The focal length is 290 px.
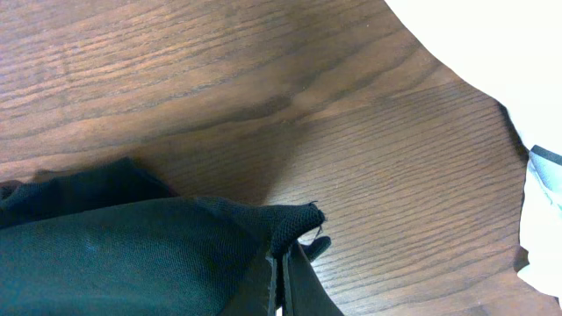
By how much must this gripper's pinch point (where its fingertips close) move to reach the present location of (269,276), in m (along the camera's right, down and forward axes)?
(-0.002, -0.006, -0.026)

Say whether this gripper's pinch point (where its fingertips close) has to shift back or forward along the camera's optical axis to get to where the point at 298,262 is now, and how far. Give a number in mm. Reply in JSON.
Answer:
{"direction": "back", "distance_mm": 19}

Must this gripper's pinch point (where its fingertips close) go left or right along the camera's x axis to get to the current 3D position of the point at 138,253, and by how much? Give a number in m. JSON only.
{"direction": "left", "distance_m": 0.088}

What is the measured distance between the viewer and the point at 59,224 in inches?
7.94

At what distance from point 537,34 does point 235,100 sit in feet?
0.726

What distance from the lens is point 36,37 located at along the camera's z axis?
0.227 m

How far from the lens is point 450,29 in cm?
21.2

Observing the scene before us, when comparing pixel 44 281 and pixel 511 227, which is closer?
pixel 44 281

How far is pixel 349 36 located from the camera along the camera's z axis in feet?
0.728

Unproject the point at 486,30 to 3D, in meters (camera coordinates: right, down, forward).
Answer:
(0.150, -0.091, 0.204)

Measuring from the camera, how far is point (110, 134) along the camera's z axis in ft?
0.752

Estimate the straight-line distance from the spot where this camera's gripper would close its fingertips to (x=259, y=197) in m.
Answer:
0.135

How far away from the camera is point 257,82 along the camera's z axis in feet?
0.739

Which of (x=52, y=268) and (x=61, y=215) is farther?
(x=61, y=215)

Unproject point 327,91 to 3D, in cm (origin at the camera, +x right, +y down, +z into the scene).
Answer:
(3.9, -5.1, 22.4)

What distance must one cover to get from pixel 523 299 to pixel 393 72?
21.0 centimetres

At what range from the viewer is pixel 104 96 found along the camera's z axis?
22.8 cm

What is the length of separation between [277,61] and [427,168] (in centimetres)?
14.5

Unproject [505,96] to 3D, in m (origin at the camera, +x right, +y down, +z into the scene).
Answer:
(0.164, -0.044, 0.204)

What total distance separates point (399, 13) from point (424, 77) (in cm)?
5.3

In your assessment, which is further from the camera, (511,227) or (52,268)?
(511,227)

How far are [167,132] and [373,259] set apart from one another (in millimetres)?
195

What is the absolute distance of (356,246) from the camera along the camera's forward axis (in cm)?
22.8

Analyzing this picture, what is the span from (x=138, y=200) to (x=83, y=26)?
0.146 m

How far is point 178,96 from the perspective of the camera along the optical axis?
0.744ft
